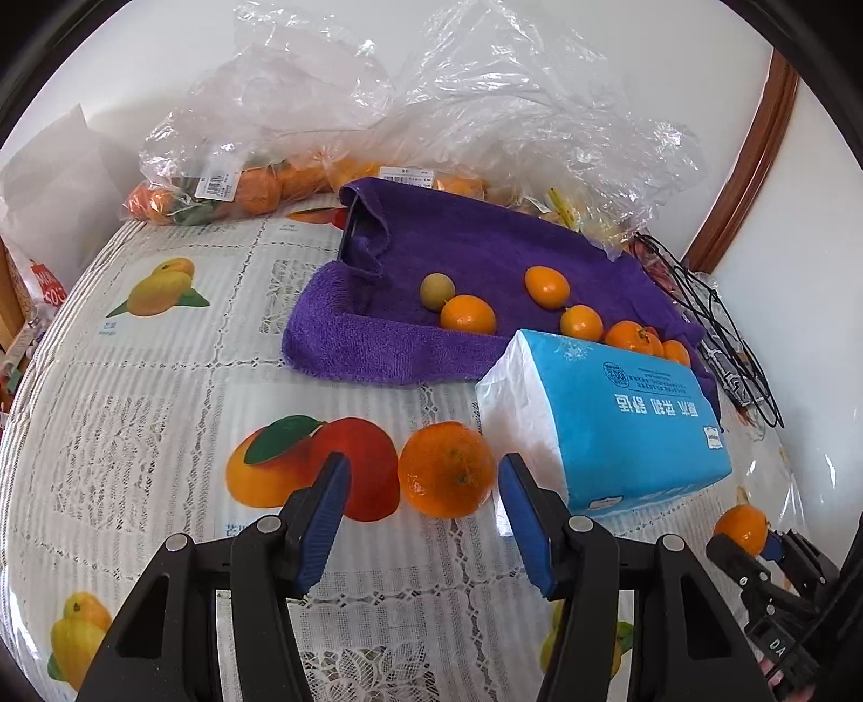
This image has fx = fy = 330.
Leave the rightmost of the two items and take the other. Which one gets taken, the blue tissue pack @ (609, 427) or the orange @ (447, 468)?
[A] the orange
[B] the blue tissue pack
A
If the blue tissue pack @ (609, 427) should be pushed toward the orange @ (447, 468), do the fingers go on its left or right side in the camera image?
[A] right
[B] left
A
